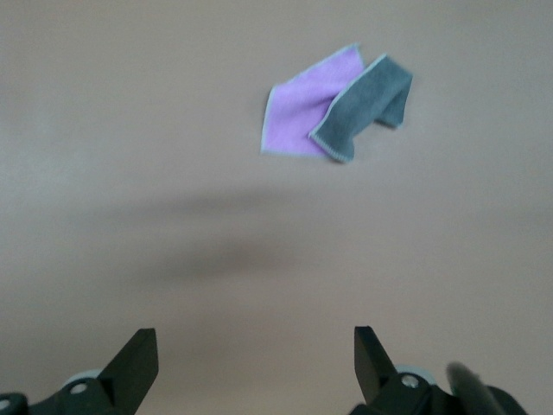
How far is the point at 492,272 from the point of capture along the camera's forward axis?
0.52 meters

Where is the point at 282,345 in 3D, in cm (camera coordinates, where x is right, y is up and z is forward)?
(0.6, -22.3, 54.5)

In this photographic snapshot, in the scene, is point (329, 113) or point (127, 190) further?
point (127, 190)

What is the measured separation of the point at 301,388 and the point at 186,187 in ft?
1.25

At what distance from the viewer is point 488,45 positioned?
1.568ft

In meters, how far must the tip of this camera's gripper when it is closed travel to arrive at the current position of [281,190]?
0.36

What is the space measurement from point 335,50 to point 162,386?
0.60 metres

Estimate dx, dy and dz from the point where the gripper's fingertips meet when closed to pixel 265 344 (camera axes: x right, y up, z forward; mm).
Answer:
(-10, -162, 382)

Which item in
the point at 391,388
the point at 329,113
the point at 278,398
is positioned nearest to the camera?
the point at 391,388

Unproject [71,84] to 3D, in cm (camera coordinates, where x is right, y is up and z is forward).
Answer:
(-31.3, 18.8, 50.0)

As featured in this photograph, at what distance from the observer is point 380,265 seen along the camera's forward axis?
0.52 meters

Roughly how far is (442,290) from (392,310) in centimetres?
8.5

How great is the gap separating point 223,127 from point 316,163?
0.15m

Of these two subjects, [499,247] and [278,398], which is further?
[278,398]

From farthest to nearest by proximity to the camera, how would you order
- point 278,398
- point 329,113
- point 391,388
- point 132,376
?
point 278,398, point 329,113, point 132,376, point 391,388

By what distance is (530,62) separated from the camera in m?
0.48

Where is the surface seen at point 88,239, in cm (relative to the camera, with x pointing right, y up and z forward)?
(-30.4, -4.8, 53.1)

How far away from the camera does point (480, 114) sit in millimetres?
491

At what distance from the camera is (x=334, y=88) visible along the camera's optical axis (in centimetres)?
47.1

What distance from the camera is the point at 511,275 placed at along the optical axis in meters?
0.52

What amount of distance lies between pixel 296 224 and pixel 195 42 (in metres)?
0.31

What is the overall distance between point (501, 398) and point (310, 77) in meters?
0.46

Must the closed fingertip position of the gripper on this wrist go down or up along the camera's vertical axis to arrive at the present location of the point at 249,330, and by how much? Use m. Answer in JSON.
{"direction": "down", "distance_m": 0.139}

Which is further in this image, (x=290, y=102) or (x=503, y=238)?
(x=503, y=238)

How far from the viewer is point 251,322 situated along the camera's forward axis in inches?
21.31

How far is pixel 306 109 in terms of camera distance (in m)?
0.49

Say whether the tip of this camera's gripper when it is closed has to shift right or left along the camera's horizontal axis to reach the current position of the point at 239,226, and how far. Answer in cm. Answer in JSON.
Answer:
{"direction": "left", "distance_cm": 5.0}
